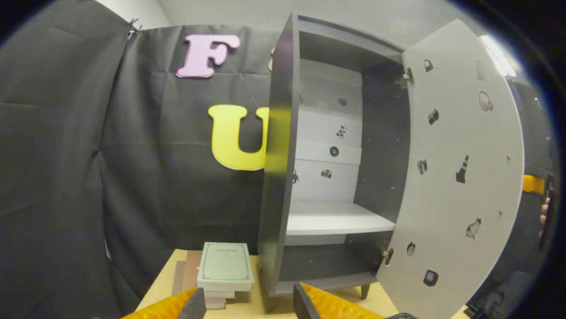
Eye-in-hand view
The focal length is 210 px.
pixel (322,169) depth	80.4cm.
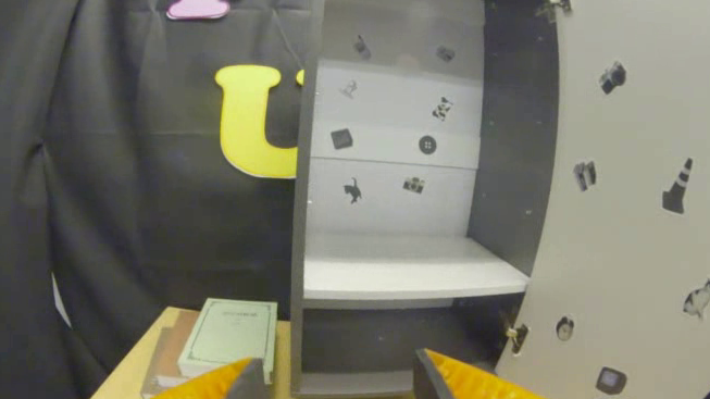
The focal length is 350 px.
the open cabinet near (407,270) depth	55.4cm.
